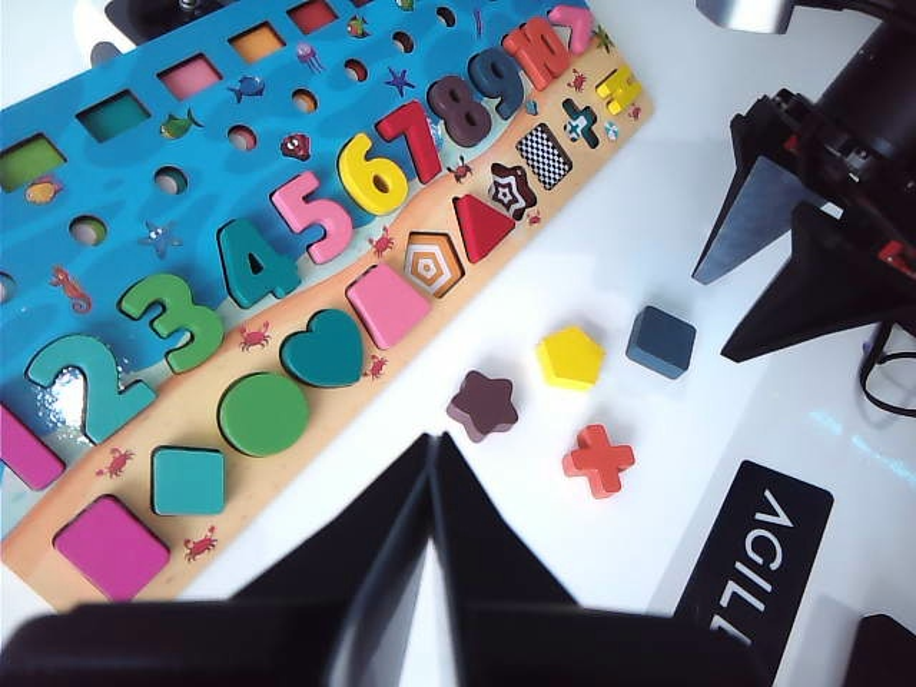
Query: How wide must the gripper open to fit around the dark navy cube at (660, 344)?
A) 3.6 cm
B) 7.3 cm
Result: A
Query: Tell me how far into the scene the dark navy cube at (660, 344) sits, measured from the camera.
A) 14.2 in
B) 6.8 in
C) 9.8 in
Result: A
